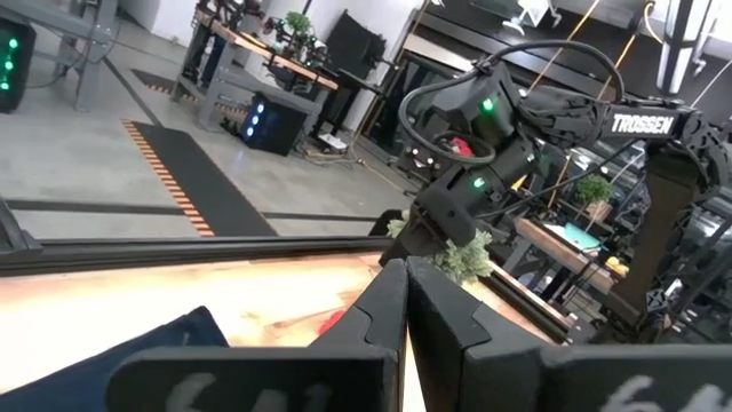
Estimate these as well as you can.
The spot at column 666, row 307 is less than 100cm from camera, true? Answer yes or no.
Yes
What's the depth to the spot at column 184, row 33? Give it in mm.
4489mm
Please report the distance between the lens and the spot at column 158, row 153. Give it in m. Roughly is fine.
2.32m
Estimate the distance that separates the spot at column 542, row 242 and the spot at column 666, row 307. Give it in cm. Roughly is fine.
150cm
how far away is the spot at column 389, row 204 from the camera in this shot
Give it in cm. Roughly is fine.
391cm
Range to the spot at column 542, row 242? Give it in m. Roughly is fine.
2.01m
